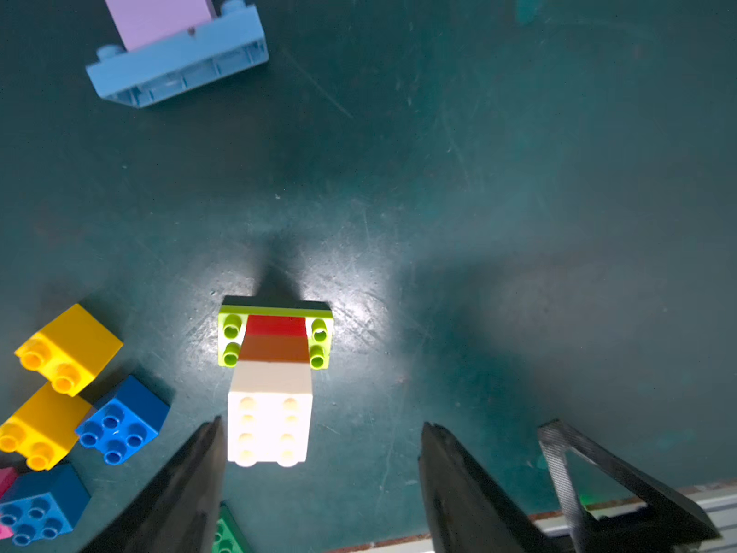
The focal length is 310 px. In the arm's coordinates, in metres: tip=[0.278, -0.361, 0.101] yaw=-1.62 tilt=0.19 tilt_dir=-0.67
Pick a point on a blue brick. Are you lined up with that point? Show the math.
Blue brick: pixel (41, 508)
Going straight down, the gripper lands at: (314, 371)
Error right in the image ≈ -0.156 m
Error up in the image ≈ -0.100 m
Image right, in the arm's axes = (cos(yaw), sin(yaw)) = (cos(-1.62), sin(-1.62)) = (-0.049, -0.999)
Image up, in the arm's axes = (-sin(yaw), cos(yaw)) = (0.999, -0.049)
Move = error right × image right + error up × image up = -0.156 × (-0.049, -0.999) + (-0.100) × (0.999, -0.049) = (-0.092, 0.161) m
Goal = tip + move = (0.278, -0.361) + (-0.092, 0.161) = (0.186, -0.200) m
Distance to move = √((-0.092)² + 0.161²) = 0.185 m
Lined up (within 0.02 m)? 0.185 ≥ 0.02, so no
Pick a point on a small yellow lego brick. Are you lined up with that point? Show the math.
Small yellow lego brick: pixel (68, 352)
Going straight down, the gripper lands at: (314, 371)
Error right in the image ≈ -0.115 m
Error up in the image ≈ -0.003 m
Image right, in the arm's axes = (cos(yaw), sin(yaw)) = (cos(-1.62), sin(-1.62)) = (-0.049, -0.999)
Image up, in the arm's axes = (-sin(yaw), cos(yaw)) = (0.999, -0.049)
Move = error right × image right + error up × image up = -0.115 × (-0.049, -0.999) + (-0.003) × (0.999, -0.049) = (0.003, 0.115) m
Goal = tip + move = (0.278, -0.361) + (0.003, 0.115) = (0.281, -0.246) m
Distance to move = √(0.003² + 0.115²) = 0.115 m
Lined up (within 0.02 m)? 0.115 ≥ 0.02, so no
